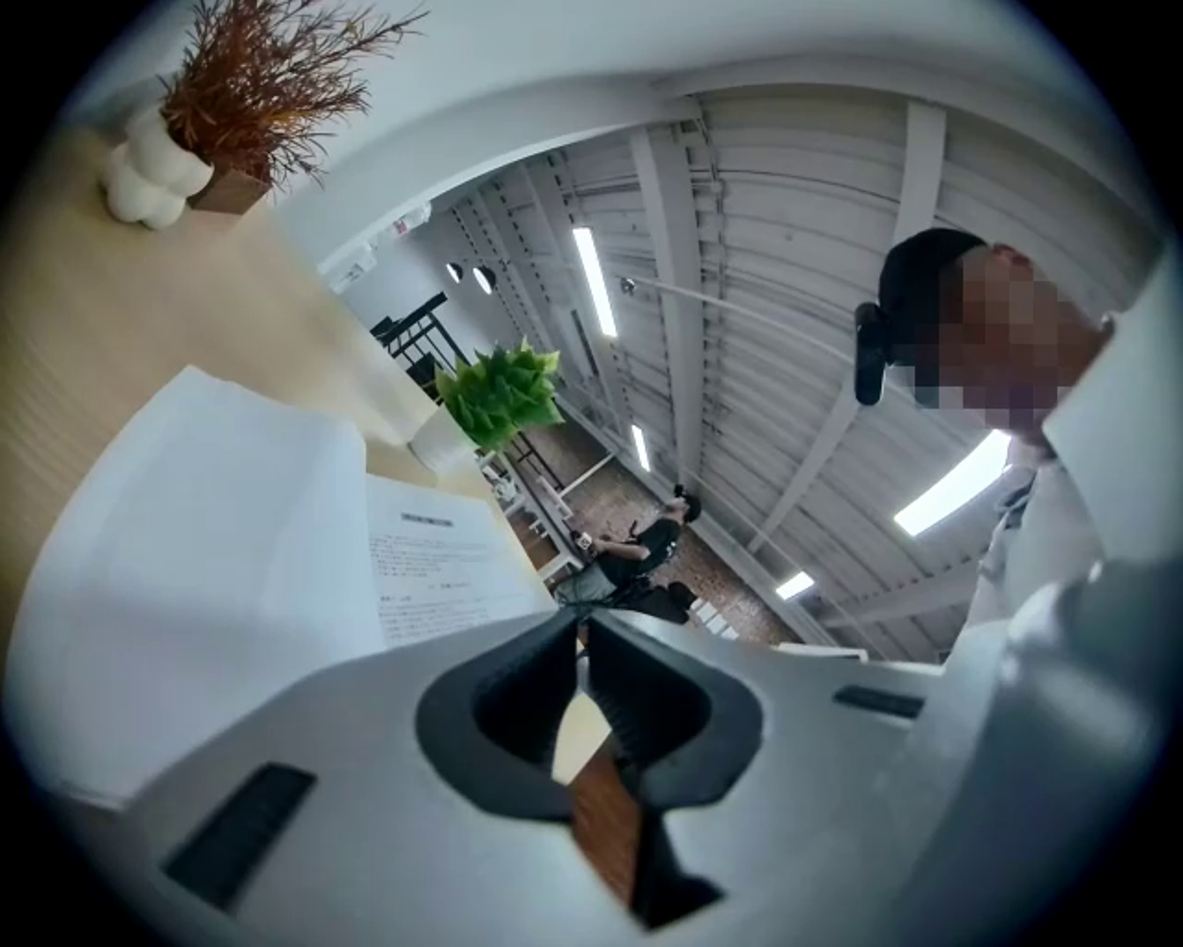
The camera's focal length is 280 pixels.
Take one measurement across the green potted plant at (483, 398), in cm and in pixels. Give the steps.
Physical size ≈ 15.5 cm
Edge pixels: (470, 365), (503, 446)
Apparent size = √((503 - 470)² + (446 - 365)²) = 87 px
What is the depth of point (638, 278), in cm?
212.1
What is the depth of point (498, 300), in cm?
468.8
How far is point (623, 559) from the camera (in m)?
1.725
